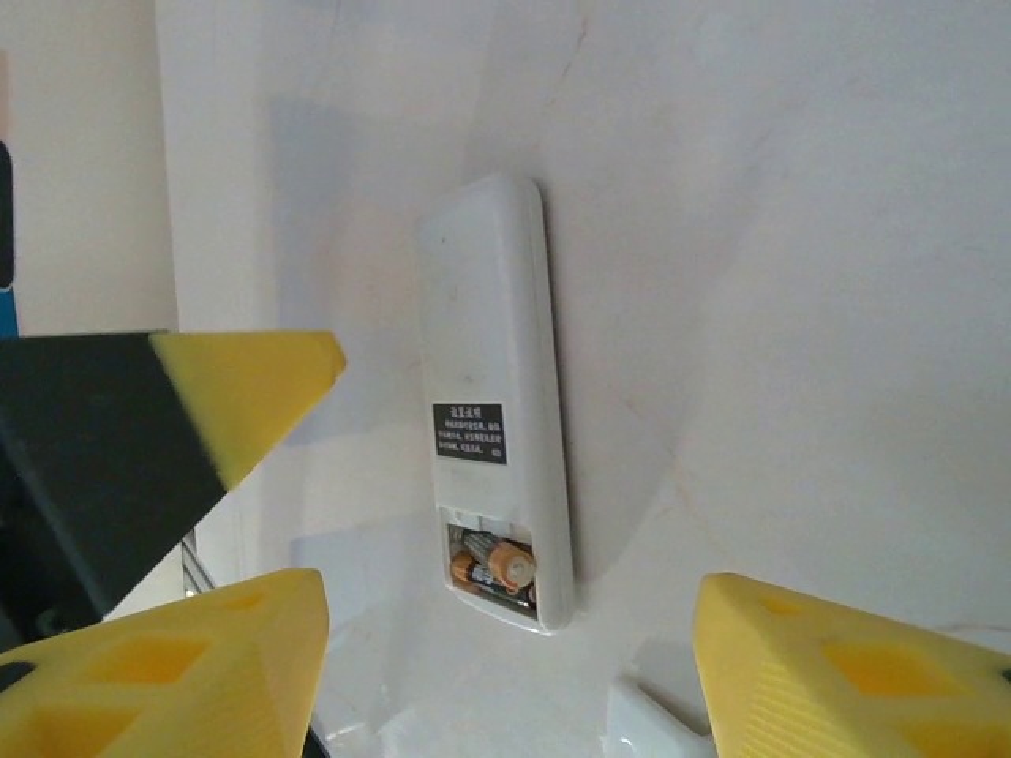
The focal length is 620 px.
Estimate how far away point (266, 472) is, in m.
0.430
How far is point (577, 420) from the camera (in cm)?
17.8
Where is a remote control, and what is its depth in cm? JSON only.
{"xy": [492, 379], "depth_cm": 17.9}
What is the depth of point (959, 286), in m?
0.102
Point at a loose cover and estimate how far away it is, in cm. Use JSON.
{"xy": [657, 719], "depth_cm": 15.7}
